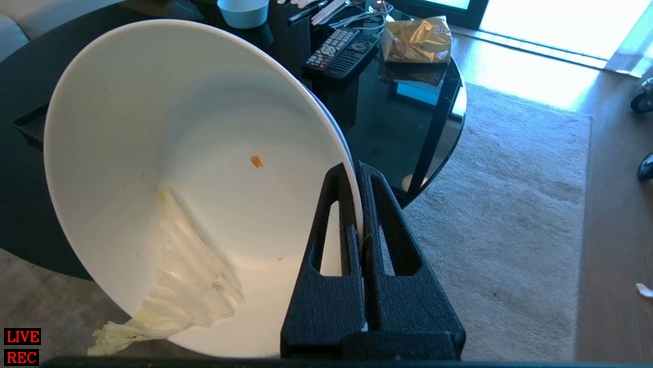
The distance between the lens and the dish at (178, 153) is 18.0 centimeters.
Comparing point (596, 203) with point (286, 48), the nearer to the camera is point (286, 48).
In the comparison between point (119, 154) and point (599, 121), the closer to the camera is point (119, 154).
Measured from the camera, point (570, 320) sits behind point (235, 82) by 64.0 centimeters.
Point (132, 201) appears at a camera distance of 17.7 centimeters.
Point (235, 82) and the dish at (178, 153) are 5.7 centimeters apart.
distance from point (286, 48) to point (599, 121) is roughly 122.6 centimeters
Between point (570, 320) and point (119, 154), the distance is 98.8 centimeters.
